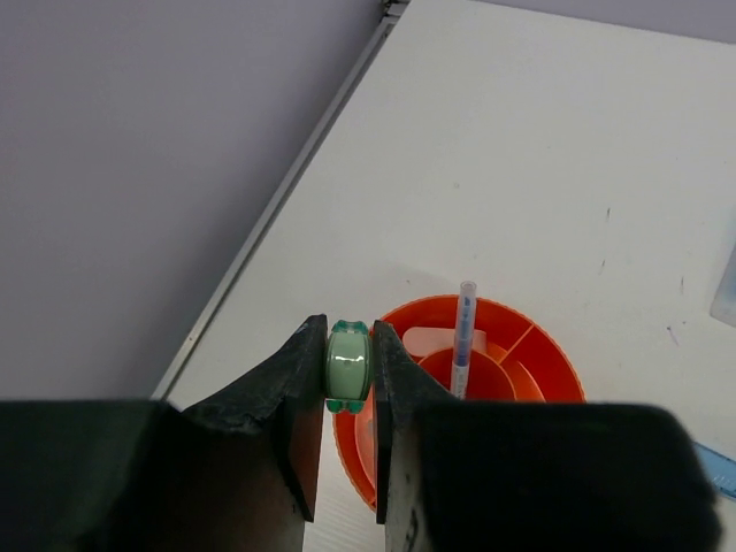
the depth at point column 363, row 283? Approx. 413 millimetres
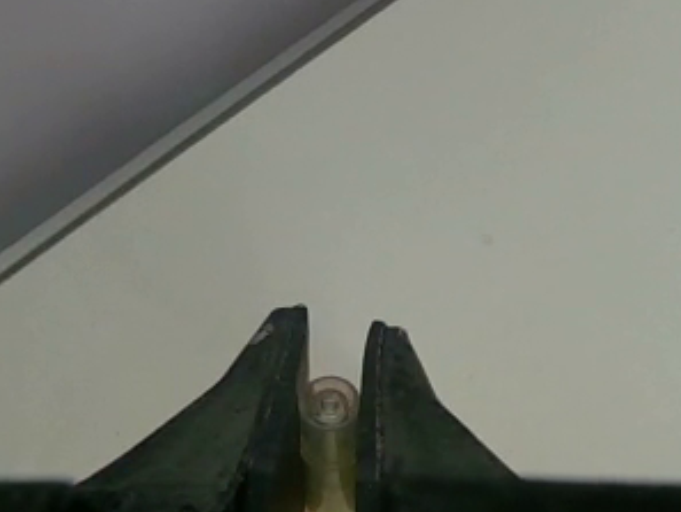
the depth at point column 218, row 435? Approx. 95 millimetres
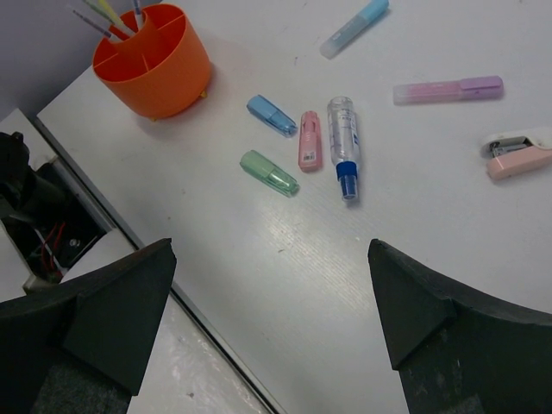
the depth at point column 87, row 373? Approx. 85 millimetres
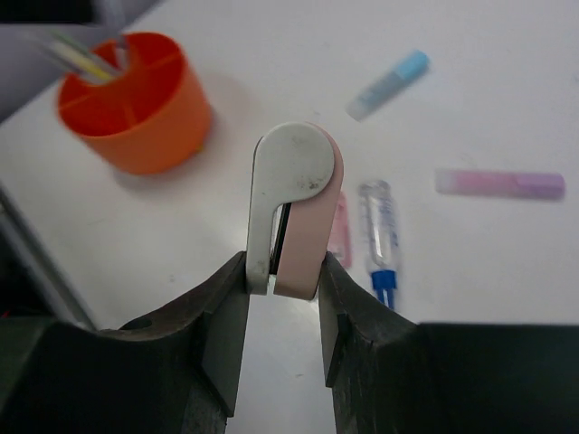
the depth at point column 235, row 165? Approx. 415 millimetres
